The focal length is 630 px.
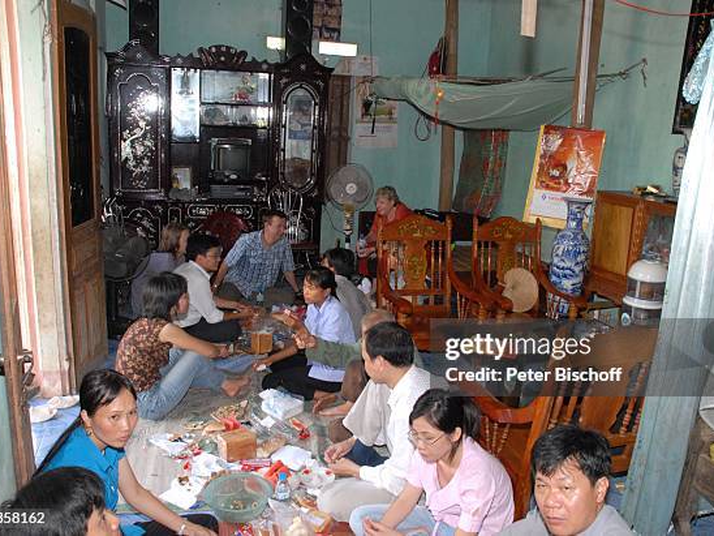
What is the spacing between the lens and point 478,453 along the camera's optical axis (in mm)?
2134

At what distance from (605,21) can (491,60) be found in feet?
7.68

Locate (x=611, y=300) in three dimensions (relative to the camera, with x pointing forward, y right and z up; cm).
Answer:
(449, 181, -23)

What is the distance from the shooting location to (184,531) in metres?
2.33

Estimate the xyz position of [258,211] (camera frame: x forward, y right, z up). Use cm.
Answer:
(719, -112, 64)

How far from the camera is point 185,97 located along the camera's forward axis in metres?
6.96

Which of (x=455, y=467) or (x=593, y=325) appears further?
(x=593, y=325)

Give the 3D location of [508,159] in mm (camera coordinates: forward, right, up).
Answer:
(7512, 1802, 1284)

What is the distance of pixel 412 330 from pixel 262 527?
6.27 feet

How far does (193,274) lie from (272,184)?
3.17 metres

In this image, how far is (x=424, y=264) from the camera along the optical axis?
4.68 metres

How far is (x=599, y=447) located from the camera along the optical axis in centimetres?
185

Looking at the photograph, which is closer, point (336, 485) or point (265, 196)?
point (336, 485)

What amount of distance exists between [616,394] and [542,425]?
35 cm

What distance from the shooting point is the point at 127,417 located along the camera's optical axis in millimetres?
2179

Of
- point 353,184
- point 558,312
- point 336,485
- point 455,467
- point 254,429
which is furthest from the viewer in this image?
point 353,184

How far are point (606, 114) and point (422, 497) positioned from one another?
4.35m

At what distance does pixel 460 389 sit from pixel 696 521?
1.38m

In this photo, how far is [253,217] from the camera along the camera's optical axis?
23.6 feet

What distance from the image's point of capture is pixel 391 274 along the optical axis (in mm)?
4703

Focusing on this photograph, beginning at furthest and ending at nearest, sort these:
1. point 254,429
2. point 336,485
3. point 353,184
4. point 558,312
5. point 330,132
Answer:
point 330,132, point 353,184, point 558,312, point 254,429, point 336,485

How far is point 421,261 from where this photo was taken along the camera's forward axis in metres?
4.67

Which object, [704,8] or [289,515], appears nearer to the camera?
[289,515]
